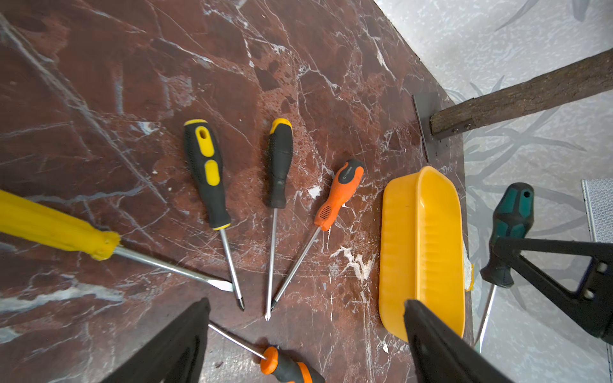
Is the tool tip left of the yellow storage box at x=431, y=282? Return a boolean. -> true
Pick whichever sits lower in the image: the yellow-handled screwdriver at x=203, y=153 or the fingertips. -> the fingertips
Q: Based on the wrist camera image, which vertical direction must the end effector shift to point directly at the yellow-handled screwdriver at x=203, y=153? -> up
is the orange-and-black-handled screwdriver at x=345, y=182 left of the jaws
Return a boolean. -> false
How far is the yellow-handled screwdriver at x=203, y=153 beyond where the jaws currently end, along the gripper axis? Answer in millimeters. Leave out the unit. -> 97
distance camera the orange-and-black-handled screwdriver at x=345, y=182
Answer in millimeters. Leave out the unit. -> 262
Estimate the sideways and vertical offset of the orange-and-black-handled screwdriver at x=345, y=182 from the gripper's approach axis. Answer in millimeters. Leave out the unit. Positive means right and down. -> [50, 22]
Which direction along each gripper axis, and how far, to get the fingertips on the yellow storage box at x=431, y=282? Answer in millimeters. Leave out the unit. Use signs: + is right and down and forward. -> [226, 224, 211]
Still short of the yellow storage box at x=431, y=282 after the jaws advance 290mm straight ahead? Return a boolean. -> false
